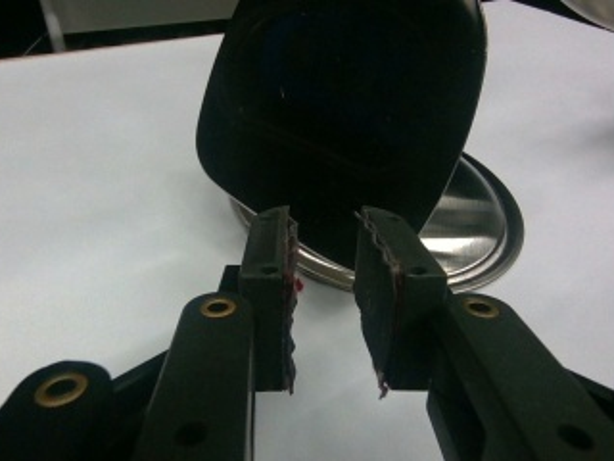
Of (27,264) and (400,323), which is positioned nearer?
(400,323)

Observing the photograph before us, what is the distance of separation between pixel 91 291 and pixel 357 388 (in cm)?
10.3

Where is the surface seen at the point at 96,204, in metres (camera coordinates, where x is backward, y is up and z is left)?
(-0.190, 0.012, 0.099)

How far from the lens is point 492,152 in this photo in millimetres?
268

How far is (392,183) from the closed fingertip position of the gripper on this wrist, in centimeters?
3.8

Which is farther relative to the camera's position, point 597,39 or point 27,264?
point 597,39

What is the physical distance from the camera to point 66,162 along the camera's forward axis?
0.695 ft

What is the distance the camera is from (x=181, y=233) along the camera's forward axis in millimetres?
182

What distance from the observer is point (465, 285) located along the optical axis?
0.567 ft

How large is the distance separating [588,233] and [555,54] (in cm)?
31.6

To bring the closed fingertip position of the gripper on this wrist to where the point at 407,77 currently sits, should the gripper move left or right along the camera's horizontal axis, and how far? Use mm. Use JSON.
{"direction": "right", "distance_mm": 27}

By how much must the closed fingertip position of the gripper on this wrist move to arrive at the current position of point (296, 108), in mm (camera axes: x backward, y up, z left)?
(-35, 45, 8)

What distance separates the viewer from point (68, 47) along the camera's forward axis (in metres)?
1.457

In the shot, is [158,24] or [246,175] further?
[158,24]

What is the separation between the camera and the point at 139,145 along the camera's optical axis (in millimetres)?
231

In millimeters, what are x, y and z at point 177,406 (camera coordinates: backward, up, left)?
(-50, -21, 16)

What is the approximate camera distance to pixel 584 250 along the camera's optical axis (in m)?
0.205

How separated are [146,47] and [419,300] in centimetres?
35.1

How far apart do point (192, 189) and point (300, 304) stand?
3.42 inches

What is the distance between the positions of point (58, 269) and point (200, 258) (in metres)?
0.055

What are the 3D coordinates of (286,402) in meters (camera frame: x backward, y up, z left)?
(-0.131, -0.054, 0.007)

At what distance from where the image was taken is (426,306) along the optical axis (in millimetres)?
75

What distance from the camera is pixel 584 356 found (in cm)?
15.8

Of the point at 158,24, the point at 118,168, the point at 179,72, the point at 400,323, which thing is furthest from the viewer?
the point at 158,24

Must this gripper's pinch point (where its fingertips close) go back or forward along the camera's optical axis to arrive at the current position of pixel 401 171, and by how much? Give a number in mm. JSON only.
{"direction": "forward", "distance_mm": 25}

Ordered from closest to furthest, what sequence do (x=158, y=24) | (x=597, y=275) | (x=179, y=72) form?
1. (x=597, y=275)
2. (x=179, y=72)
3. (x=158, y=24)

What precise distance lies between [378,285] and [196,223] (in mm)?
122
